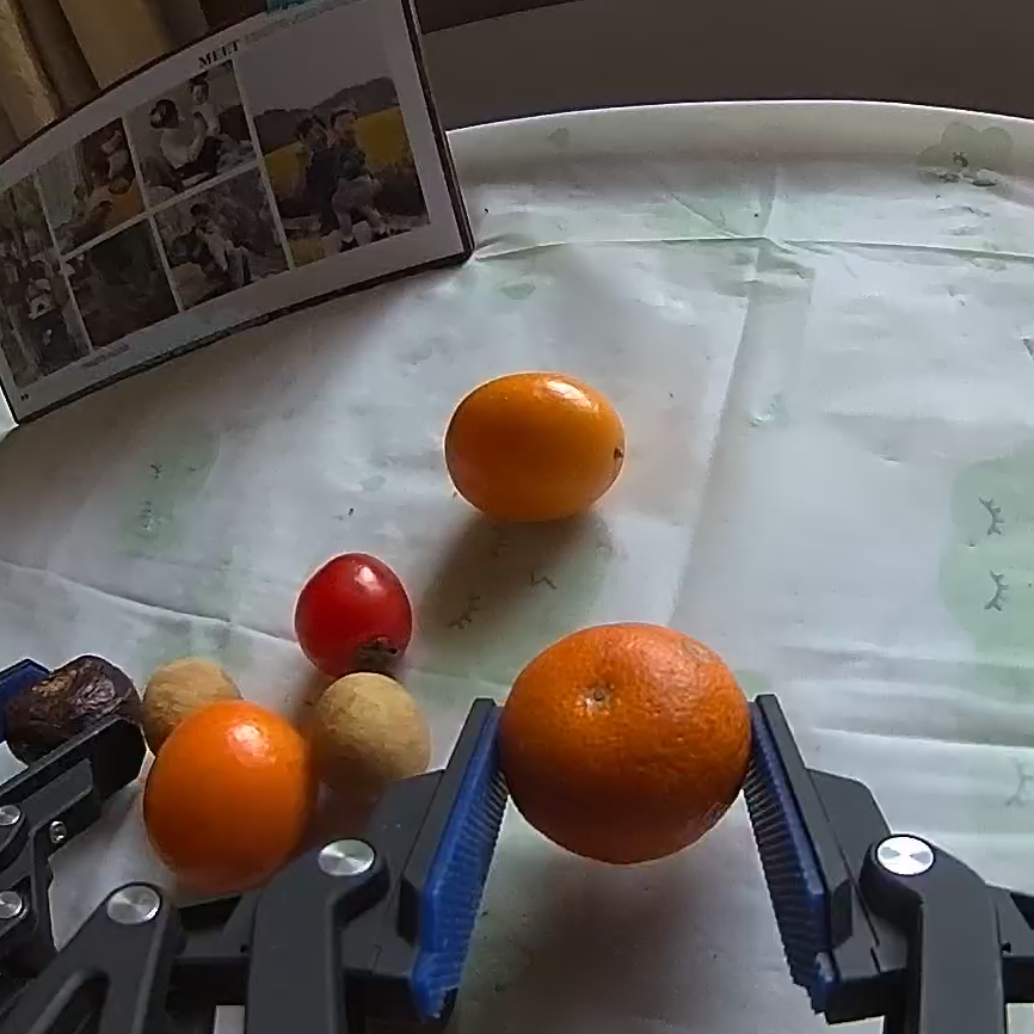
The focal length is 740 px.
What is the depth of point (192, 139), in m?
0.258
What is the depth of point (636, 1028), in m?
0.106
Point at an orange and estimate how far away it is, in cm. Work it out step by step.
Location: (628, 725)
Edges: (498, 743), (749, 743)
Apparent size = 749 - 498 = 251 px
Physical size ~ 3.7 cm
Distance from the camera = focal length * physical size / apparent size = 740 * 3.7 / 251 = 10.9 cm
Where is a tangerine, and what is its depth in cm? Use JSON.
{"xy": [229, 789], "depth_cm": 11.8}
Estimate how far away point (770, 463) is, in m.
0.186
